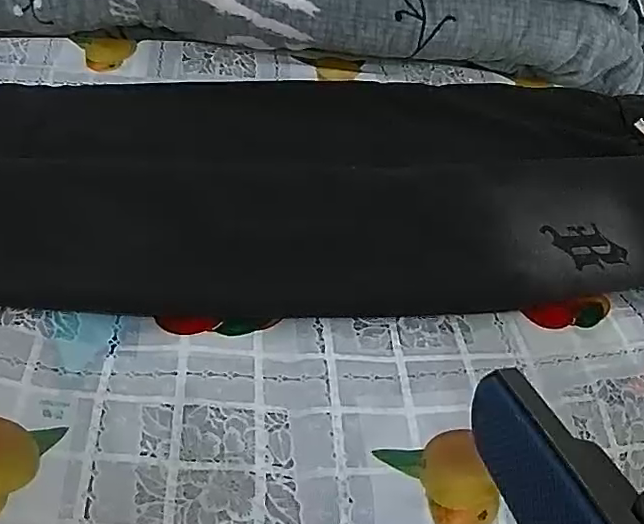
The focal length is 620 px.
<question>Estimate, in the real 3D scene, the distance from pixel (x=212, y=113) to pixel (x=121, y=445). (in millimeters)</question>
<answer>about 347 mm</answer>
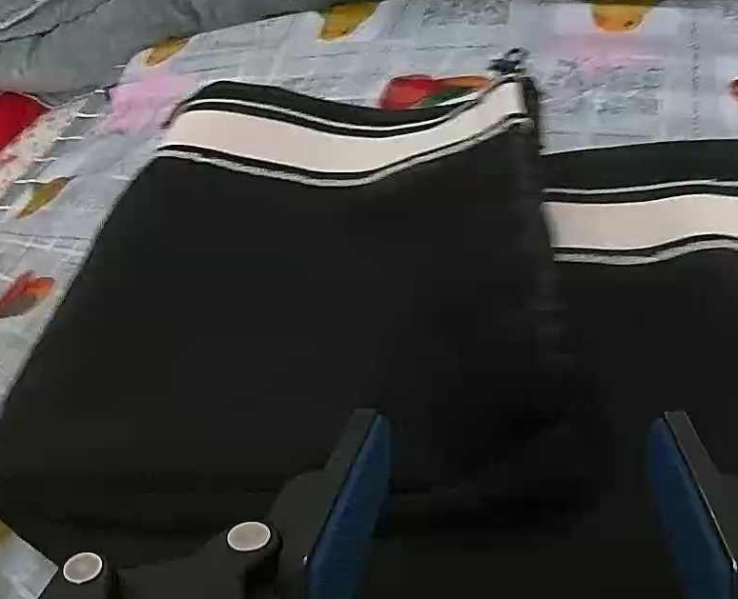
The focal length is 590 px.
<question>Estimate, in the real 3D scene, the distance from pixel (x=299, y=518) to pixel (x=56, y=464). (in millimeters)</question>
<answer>about 175 mm</answer>
